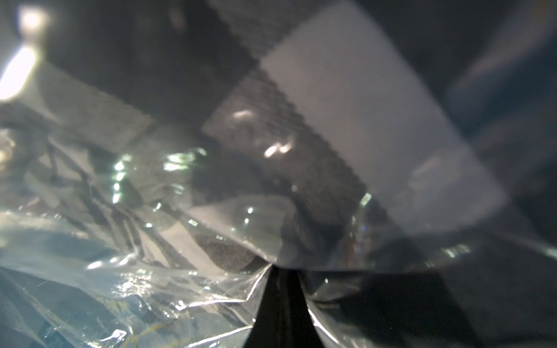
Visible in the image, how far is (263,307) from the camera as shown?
6.8cm

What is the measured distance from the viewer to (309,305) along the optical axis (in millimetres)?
102

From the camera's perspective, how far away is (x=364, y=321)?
0.093 meters

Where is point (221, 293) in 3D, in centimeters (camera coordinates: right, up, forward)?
(-3.4, -7.0, 12.0)

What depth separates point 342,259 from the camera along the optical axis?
0.085m

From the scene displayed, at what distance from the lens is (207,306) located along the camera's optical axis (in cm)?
12.9

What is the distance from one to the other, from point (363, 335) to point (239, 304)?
0.228ft

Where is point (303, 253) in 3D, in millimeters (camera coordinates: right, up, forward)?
(13, -35, 90)

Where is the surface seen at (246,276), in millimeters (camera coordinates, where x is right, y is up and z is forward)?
(-16, -55, 110)

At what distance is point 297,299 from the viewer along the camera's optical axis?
71 mm

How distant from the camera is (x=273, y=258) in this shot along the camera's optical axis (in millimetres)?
97

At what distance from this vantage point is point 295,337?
0.057m

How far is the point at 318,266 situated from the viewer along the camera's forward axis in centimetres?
9.0
